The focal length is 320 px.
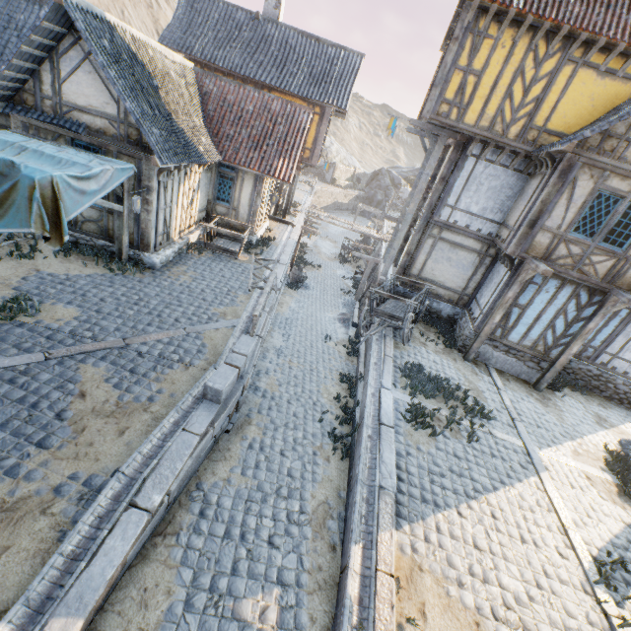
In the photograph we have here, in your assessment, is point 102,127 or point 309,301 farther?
point 309,301

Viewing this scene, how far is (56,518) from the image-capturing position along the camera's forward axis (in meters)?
4.25

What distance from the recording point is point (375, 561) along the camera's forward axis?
16.0 feet

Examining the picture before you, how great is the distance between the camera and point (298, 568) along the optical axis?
4.99 m

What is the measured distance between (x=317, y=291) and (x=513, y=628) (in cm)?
1802

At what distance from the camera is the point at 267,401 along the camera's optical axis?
344 inches

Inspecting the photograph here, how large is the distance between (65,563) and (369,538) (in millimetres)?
4198

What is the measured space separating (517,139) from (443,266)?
15.8ft

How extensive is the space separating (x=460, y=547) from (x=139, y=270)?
432 inches

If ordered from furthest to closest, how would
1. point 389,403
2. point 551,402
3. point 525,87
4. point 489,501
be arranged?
point 551,402, point 525,87, point 389,403, point 489,501

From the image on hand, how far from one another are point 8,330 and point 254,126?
1196 centimetres

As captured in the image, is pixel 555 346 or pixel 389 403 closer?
pixel 389 403

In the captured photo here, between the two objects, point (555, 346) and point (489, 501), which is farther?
point (555, 346)

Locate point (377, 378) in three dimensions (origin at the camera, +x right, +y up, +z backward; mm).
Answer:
(1773, -1801, -9078)

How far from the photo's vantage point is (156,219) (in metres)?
10.4

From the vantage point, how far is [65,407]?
5.60m

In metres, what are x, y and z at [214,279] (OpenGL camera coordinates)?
(-3.63, 1.29, -11.34)

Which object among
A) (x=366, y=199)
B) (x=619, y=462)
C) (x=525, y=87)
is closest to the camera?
(x=619, y=462)

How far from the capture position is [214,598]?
14.1ft

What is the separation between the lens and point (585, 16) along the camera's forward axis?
8.77m

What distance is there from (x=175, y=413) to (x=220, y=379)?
1023 mm

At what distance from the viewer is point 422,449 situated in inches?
287

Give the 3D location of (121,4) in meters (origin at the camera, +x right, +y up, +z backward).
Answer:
(-34.21, 54.94, -55.72)
